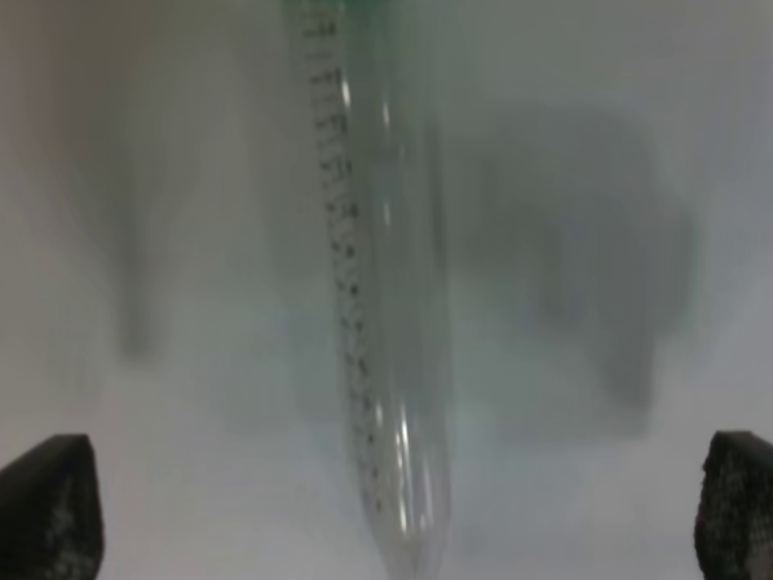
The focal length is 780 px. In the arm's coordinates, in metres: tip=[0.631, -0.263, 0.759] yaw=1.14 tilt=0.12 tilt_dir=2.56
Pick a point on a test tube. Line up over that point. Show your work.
Test tube: pixel (379, 300)
Where the gripper would land: (389, 401)
Gap right in the picture ≈ -0.002 m
Gap up in the picture ≈ 0.021 m
Picture right, in the arm's axes = (cos(yaw), sin(yaw)) = (cos(1.14), sin(1.14)) = (0.418, 0.909)
Picture up, in the arm's axes = (-sin(yaw), cos(yaw)) = (-0.909, 0.418)
Move = gap right * picture right + gap up * picture up = -0.002 * (0.418, 0.909) + 0.021 * (-0.909, 0.418) = (-0.020, 0.007) m
Goal = tip + move = (0.631, -0.263) + (-0.020, 0.007) = (0.611, -0.256) m
Length of the move = sqrt((-0.020)^2 + 0.007^2) = 0.021 m
Lined up before moving (within 0.02 m)? 0.021 >= 0.02, so no
